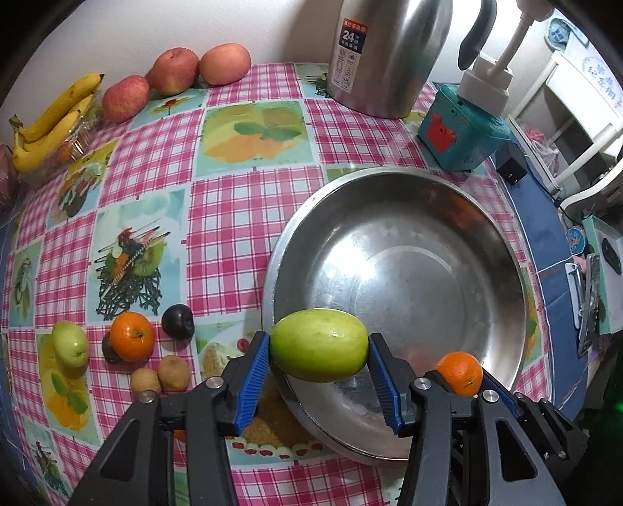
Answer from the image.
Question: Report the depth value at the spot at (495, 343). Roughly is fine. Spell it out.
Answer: seventeen centimetres

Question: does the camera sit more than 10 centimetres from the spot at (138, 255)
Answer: yes

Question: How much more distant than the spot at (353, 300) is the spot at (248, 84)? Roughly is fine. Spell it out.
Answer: seven centimetres

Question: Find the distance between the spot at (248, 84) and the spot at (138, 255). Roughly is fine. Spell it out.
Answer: twenty-seven centimetres

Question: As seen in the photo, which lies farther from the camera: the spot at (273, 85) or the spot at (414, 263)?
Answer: the spot at (273, 85)

